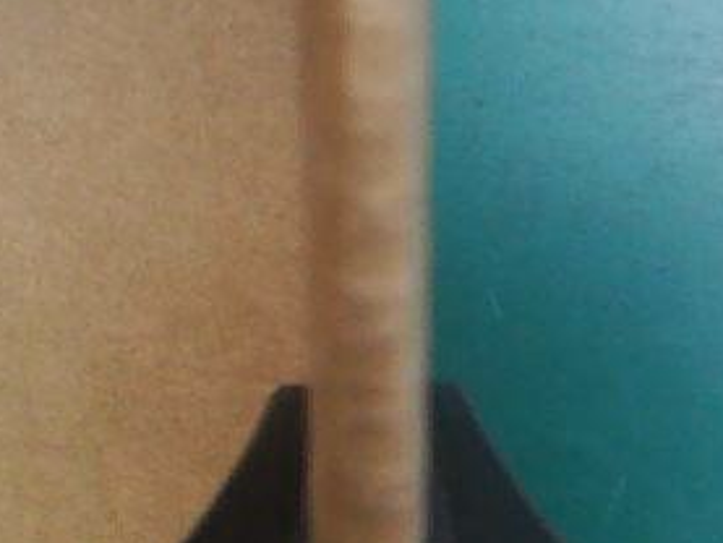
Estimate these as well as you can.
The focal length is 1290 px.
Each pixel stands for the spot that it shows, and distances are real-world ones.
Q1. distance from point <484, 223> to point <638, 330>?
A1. I'd say 49 mm.

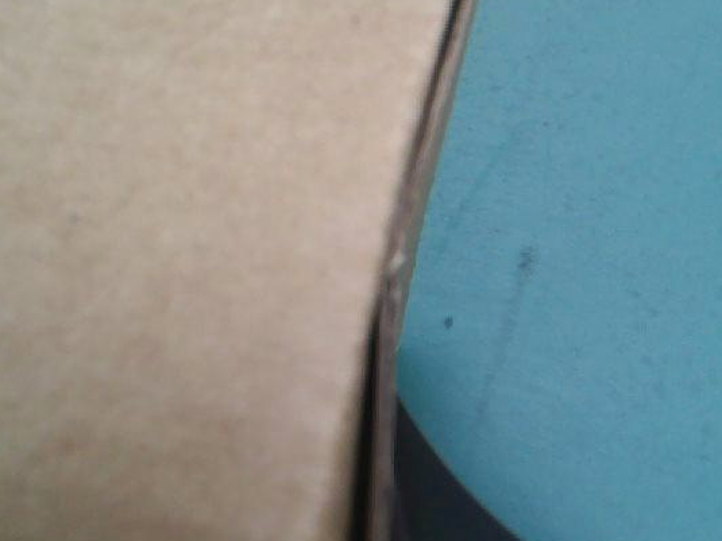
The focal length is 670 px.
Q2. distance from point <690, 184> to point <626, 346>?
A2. I'd say 66 mm.

